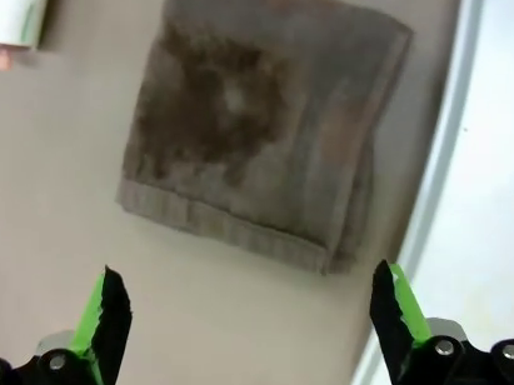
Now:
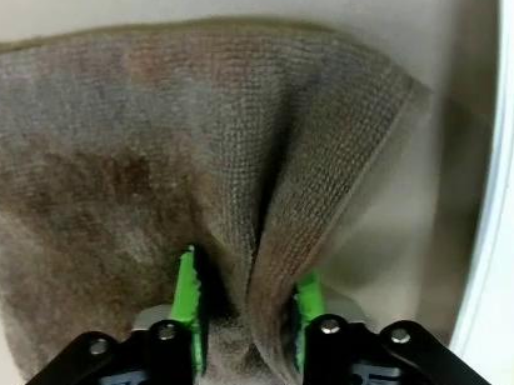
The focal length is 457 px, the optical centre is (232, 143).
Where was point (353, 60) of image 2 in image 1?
[370, 18]
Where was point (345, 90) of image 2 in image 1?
[364, 30]
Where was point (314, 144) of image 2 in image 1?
[344, 50]
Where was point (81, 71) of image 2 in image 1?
out of view
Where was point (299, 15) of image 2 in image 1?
[354, 5]
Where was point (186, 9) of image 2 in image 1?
out of view
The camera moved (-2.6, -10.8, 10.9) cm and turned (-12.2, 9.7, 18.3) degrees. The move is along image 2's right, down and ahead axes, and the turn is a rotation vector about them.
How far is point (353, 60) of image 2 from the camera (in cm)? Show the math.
Same point in image 1: (370, 18)
Lens distortion: too large to triangulate
Depth ≈ 10.9 cm
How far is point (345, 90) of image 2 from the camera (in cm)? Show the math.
Same point in image 1: (364, 30)
Lens distortion: too large to triangulate
Depth ≈ 11.0 cm
